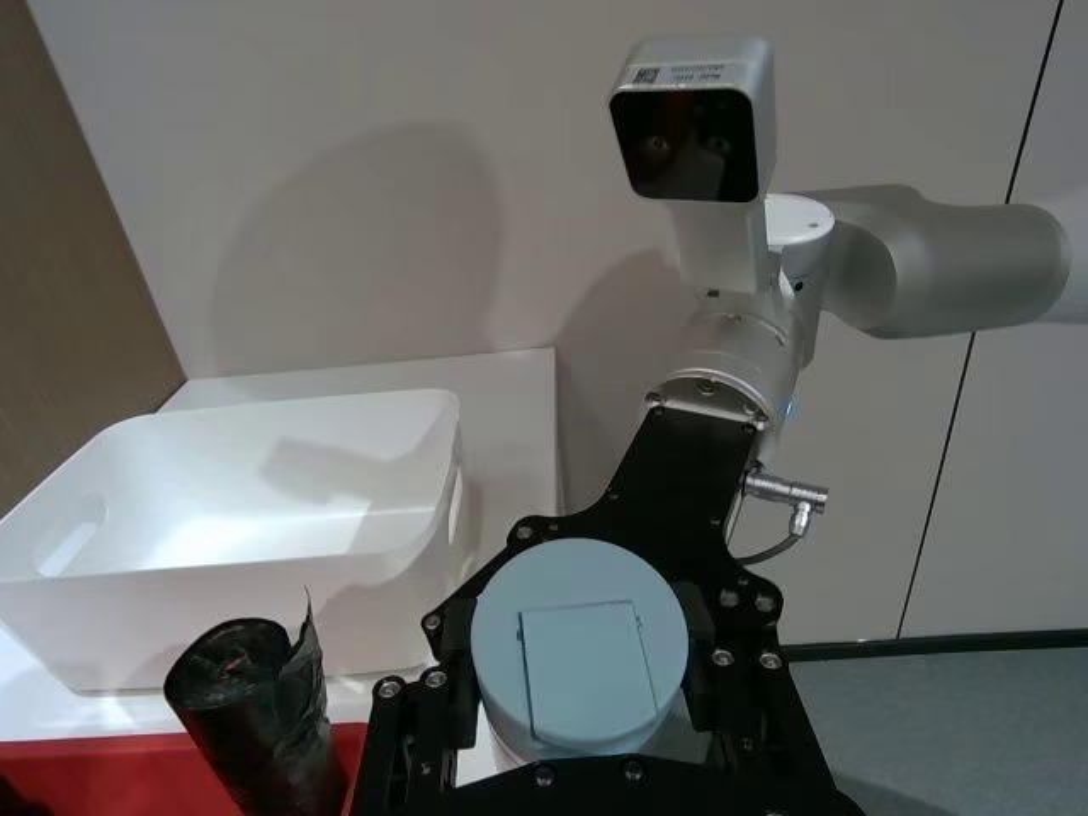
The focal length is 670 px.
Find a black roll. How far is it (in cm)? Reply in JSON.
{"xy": [243, 689], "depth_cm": 24.6}
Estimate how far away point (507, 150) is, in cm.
69.8
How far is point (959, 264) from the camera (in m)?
0.332
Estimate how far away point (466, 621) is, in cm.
16.7
